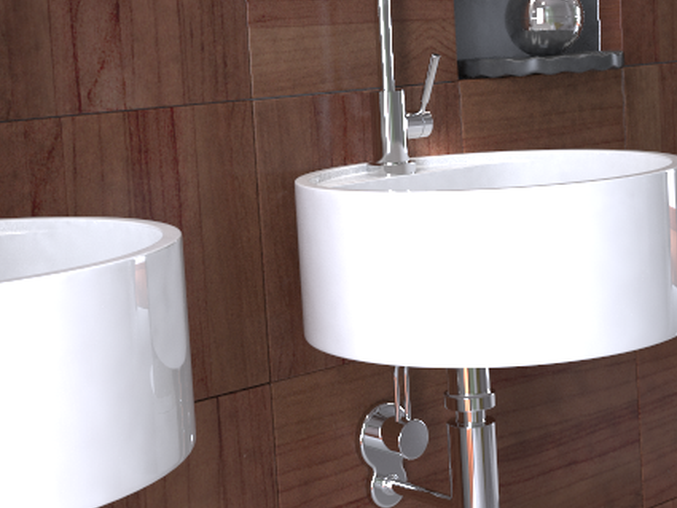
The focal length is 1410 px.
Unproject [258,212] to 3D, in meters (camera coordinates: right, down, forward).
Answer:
(-0.09, -0.05, 1.57)

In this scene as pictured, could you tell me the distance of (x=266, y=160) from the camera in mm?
1571

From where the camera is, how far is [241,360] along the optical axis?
5.16 feet

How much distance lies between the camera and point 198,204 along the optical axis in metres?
1.52

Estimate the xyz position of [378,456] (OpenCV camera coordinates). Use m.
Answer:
(0.05, 0.24, 1.69)

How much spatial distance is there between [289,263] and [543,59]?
419mm

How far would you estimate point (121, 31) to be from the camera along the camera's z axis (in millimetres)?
1444

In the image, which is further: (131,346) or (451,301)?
(451,301)

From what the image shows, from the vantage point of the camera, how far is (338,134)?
1.63 metres

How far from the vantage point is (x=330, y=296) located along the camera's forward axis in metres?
1.41

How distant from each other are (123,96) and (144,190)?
0.33 ft

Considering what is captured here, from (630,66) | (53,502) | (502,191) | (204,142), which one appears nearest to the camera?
(53,502)

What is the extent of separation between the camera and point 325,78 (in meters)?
1.61

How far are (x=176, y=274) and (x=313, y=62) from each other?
0.57 meters

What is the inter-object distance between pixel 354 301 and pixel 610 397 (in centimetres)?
72

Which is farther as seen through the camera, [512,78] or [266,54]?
[512,78]

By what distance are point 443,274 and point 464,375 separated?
0.26 meters

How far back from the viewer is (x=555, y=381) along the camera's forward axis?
1899 millimetres

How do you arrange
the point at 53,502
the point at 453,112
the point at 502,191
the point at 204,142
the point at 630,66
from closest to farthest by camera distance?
the point at 53,502 → the point at 502,191 → the point at 204,142 → the point at 453,112 → the point at 630,66

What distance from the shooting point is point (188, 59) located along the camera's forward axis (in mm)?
1497

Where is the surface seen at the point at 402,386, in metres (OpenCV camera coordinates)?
(0.08, 0.16, 1.72)

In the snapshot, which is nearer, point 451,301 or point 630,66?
point 451,301

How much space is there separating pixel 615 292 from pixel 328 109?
45 centimetres
